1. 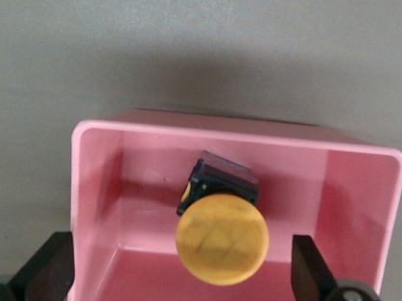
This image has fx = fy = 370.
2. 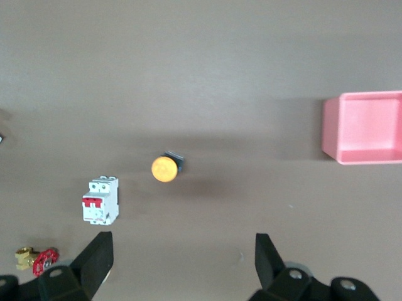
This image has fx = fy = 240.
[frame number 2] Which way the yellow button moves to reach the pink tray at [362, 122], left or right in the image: right.
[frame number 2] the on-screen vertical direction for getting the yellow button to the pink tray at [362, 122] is up
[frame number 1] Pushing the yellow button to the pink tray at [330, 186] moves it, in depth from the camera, farther
